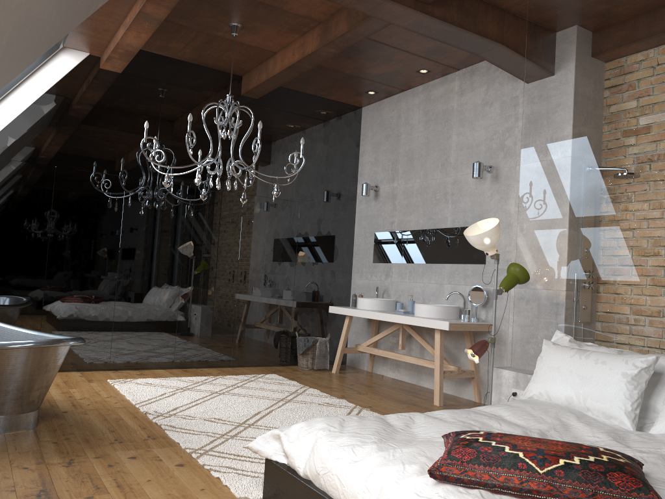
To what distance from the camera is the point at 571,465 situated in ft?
6.19

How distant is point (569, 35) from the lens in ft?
13.8

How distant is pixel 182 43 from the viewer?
5.85 m

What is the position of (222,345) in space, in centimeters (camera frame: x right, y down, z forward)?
(-125, 108, 652)

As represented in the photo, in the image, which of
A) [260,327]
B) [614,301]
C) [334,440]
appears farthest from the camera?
[260,327]

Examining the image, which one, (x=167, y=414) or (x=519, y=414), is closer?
(x=519, y=414)

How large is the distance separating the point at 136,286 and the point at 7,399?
2600 mm

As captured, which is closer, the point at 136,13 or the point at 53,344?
the point at 53,344

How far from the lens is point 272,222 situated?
6873mm

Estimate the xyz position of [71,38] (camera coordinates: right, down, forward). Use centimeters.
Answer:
(-246, -199, 544)

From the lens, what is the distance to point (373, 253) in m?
7.09

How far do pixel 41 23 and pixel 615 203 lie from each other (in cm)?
365

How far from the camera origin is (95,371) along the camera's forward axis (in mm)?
5801

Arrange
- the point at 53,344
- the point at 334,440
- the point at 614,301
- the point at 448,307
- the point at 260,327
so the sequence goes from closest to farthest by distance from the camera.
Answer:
1. the point at 334,440
2. the point at 53,344
3. the point at 614,301
4. the point at 448,307
5. the point at 260,327

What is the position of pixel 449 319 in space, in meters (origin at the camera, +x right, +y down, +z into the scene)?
(1.12, 0.67, 5.50)

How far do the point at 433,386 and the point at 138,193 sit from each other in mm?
3691

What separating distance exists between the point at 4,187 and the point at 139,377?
219 cm

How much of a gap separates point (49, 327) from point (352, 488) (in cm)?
442

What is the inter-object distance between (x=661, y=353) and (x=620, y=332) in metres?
0.28

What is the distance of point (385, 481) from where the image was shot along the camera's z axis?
6.89 ft

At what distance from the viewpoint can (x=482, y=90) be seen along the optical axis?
5.78 m

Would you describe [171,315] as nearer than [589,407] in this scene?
No

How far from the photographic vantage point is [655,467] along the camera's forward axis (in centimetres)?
220
